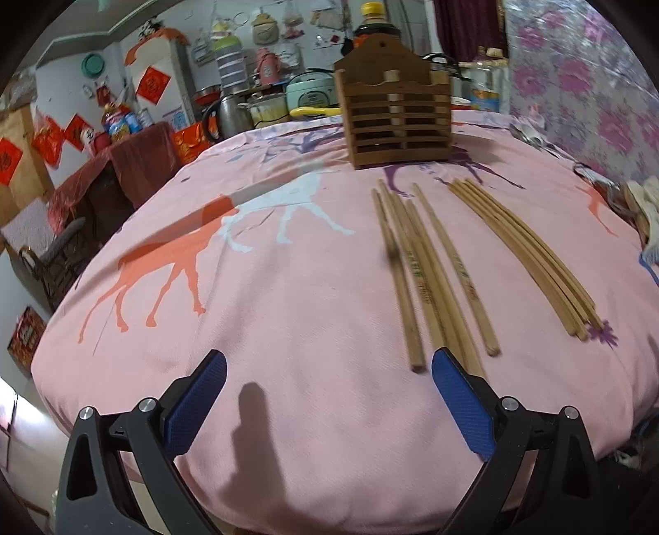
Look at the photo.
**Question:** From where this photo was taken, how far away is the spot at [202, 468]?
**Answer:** 0.084 metres.

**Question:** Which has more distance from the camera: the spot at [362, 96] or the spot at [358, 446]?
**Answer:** The spot at [362, 96].

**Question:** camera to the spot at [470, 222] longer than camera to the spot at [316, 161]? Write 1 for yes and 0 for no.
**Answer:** 0

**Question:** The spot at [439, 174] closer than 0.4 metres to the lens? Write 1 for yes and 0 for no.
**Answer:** 1

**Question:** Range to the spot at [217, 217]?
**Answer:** 0.266 metres.

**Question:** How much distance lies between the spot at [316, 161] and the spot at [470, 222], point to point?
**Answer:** 0.232 metres.

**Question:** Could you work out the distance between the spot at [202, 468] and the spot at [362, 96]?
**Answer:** 0.362 metres.

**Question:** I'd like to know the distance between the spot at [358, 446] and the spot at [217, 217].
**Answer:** 0.268 metres.

